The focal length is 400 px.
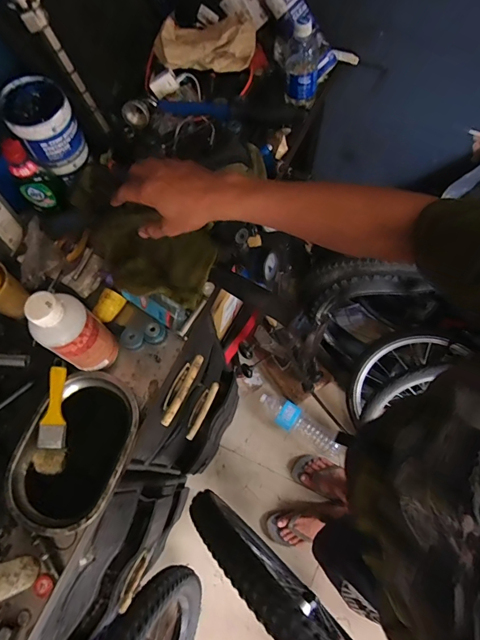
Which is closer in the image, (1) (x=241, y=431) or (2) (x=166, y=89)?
(2) (x=166, y=89)

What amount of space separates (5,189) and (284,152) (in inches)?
20.03

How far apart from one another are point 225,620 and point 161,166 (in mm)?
1343

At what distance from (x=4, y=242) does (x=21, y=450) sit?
35.1cm

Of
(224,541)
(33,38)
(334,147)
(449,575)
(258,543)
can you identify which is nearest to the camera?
(449,575)

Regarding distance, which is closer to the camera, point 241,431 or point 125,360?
point 125,360

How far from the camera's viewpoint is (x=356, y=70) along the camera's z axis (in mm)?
874

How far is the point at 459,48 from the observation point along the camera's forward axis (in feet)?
2.349

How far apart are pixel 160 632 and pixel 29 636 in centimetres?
88.6

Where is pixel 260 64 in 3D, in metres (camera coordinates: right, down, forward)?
(0.041, -0.513, 0.800)

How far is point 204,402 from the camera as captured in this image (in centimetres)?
91.9

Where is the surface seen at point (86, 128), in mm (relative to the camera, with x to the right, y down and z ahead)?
(-283, -353, 738)

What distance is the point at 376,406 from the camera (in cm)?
120.5

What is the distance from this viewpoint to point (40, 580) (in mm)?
527

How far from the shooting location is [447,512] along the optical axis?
29.5 centimetres

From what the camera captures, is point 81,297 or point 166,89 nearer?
point 81,297

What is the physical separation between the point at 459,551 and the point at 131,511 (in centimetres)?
64.7

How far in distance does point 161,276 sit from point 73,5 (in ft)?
1.571

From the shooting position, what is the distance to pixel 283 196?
1.446ft

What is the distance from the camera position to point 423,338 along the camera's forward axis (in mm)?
1242

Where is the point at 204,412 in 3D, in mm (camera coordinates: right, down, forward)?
(-83, 215, 915)

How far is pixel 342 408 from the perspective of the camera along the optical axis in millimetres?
1360

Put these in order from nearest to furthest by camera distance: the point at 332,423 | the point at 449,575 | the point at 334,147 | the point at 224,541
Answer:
the point at 449,575
the point at 224,541
the point at 334,147
the point at 332,423
